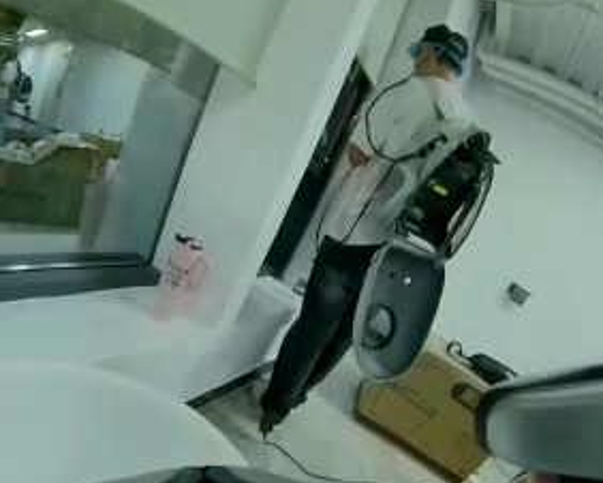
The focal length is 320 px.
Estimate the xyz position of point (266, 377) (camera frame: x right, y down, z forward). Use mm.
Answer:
(-156, 681, 1535)

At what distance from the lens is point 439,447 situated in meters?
1.482

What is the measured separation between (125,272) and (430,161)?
3.266ft

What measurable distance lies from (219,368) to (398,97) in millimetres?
1109

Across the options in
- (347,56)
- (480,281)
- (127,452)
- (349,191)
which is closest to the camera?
(127,452)

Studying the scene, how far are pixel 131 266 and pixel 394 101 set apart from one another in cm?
101.3

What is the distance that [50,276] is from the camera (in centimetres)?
70.4

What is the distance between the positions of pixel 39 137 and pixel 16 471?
788mm

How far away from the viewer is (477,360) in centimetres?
161.9

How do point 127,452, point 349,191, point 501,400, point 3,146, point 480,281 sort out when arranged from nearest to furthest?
point 501,400, point 127,452, point 3,146, point 349,191, point 480,281

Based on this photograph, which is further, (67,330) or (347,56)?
(347,56)

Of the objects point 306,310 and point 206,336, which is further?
point 306,310

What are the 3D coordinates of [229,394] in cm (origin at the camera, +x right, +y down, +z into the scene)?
(-29.3, 67.0, 129.0)

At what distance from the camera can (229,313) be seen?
96.5 cm

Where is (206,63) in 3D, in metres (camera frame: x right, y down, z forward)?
(-0.268, -0.576, 0.968)

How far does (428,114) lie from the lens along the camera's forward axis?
1029 millimetres

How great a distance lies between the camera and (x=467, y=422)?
4.771 feet

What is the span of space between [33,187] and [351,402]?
5.947 ft

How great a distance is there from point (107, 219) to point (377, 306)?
3.124 ft

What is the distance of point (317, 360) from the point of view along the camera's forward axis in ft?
4.102

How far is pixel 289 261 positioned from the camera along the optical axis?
5.857 feet

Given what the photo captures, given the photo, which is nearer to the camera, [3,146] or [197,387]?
[3,146]

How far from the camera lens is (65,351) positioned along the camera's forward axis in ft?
1.749
